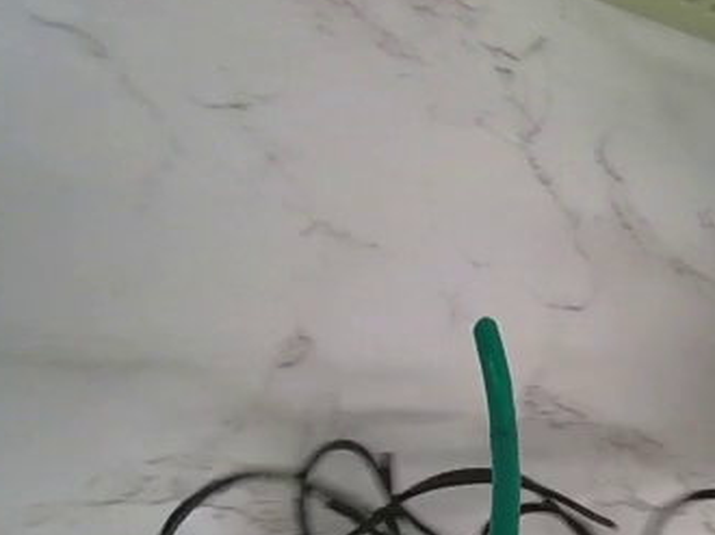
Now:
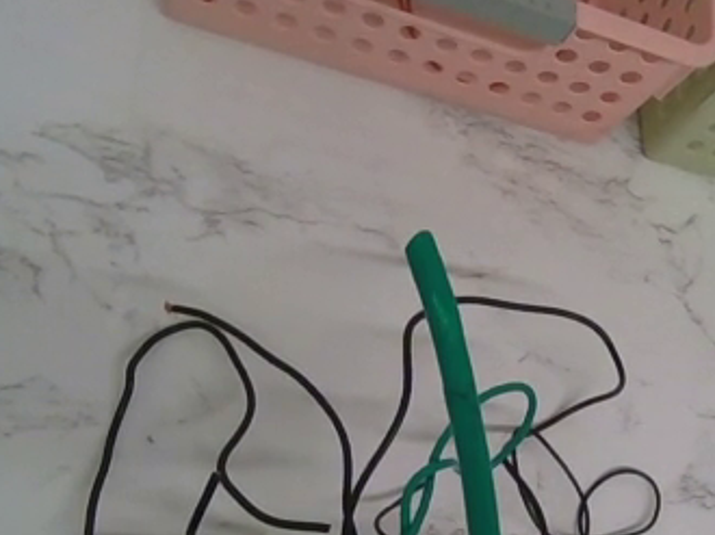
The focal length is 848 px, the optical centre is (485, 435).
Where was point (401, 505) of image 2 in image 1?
moved
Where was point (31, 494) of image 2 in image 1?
out of view
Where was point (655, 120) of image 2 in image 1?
out of view
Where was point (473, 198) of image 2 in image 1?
out of view
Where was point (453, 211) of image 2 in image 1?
[196, 4]
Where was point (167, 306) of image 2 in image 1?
out of view
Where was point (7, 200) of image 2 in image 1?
out of view
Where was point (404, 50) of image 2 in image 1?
out of view
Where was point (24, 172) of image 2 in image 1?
out of view
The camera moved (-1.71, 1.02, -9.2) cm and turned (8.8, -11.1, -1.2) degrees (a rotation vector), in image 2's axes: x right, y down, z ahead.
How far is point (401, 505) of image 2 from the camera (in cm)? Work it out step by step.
In image 1: it moved, so can't triangulate
Depth by eye ≈ 30.5 cm
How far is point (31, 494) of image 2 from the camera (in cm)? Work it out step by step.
In image 1: out of view, so can't triangulate
Depth by eye ≈ 26.4 cm
